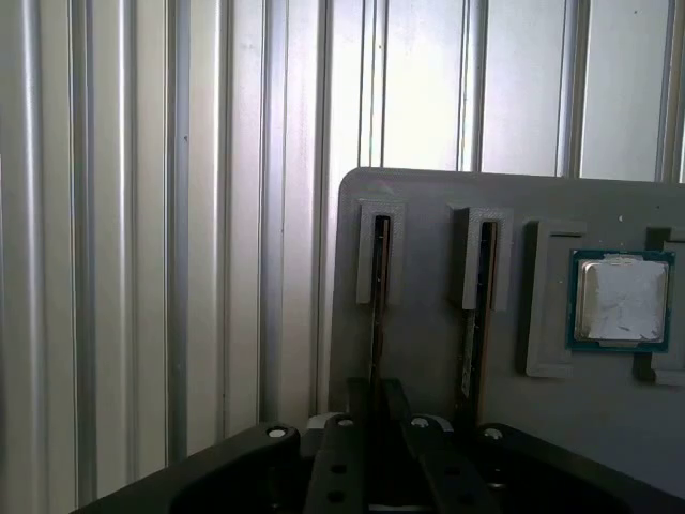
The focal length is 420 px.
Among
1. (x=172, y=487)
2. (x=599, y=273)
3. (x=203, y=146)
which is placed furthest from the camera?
(x=203, y=146)

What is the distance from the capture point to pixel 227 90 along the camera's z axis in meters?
0.170

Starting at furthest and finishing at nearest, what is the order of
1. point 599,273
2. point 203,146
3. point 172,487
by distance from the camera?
point 203,146 > point 599,273 > point 172,487

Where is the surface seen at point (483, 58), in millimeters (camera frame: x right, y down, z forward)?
(55, -80, 165)

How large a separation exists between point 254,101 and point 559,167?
12.4cm

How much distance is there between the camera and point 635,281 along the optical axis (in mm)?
150

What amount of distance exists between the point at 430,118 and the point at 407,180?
2.8cm

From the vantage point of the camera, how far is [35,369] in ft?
0.591

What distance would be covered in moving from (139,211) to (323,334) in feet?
0.300

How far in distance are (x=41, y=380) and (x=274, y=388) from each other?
102 millimetres

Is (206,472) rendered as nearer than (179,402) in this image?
Yes

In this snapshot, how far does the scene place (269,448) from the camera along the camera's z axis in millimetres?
98

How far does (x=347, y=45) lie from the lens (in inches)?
6.57

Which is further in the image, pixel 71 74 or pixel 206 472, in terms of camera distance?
pixel 71 74

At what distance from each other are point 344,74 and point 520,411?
151 millimetres

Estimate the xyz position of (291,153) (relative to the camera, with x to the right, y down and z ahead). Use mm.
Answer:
(-21, -43, 170)

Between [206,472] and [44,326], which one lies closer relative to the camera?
[206,472]

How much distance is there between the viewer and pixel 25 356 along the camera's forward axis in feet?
0.591

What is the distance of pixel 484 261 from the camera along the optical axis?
144 millimetres

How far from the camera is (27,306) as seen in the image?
7.02 inches

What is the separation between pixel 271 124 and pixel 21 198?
11.0cm

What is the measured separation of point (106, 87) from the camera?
0.172m

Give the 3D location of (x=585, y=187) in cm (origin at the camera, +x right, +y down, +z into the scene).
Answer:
(9.3, -2.8, 16.0)
